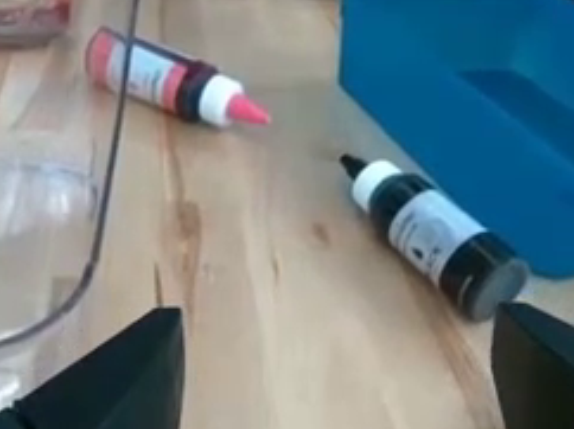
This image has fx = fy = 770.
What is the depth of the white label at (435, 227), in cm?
35.7
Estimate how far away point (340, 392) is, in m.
0.30
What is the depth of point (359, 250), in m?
0.38
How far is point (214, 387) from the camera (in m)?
0.29
